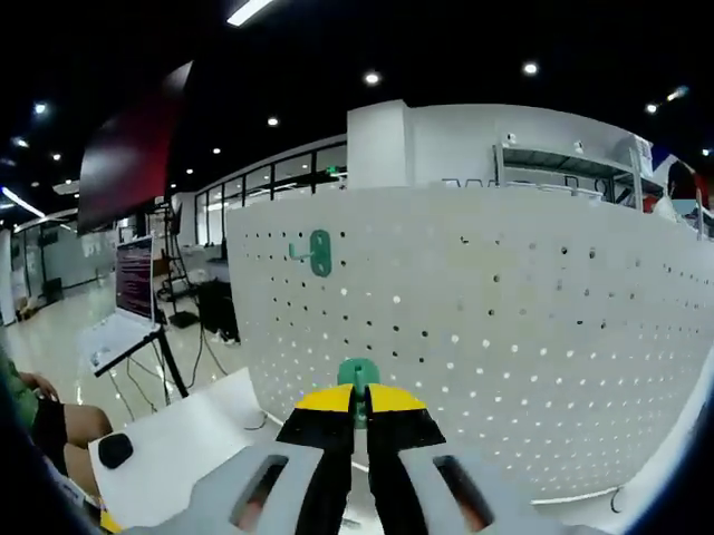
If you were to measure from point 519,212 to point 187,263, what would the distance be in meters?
4.98

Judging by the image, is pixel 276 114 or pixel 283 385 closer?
pixel 283 385

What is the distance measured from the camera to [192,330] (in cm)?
223.4

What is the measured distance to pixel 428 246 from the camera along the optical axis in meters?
0.17

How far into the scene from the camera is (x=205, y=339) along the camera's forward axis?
2057mm

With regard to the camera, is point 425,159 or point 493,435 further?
point 425,159

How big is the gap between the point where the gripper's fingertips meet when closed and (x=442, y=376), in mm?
87

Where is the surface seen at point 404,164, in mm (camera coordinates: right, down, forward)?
(454, -1168, 2246)

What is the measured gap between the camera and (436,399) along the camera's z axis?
0.19 meters

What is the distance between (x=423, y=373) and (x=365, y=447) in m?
0.16

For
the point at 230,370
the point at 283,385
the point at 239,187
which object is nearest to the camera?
the point at 283,385

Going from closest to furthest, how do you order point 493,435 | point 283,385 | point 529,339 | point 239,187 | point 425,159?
point 529,339, point 493,435, point 283,385, point 425,159, point 239,187

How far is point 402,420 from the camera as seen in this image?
0.237 feet

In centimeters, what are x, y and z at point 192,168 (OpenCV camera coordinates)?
(-389.4, -247.9, 400.4)

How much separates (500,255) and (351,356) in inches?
6.54

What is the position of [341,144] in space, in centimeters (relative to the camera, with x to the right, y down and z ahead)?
(-29.1, -201.7, 320.6)

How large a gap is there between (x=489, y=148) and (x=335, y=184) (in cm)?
226.1

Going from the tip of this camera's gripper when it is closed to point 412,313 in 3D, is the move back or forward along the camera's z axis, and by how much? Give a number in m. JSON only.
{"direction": "forward", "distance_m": 0.059}

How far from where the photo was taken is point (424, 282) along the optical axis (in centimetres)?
17.7

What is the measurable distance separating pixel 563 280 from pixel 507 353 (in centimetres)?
7.2

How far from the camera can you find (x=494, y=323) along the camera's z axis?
154 millimetres

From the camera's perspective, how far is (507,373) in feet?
0.50

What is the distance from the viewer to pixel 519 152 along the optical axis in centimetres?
144.8

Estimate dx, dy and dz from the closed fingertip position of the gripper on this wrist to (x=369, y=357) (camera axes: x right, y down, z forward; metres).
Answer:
(-0.003, 0.023, 0.090)

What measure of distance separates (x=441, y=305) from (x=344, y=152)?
358.9 cm

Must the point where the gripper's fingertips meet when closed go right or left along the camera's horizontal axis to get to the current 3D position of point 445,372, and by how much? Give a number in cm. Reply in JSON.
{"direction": "right", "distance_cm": 6.1}
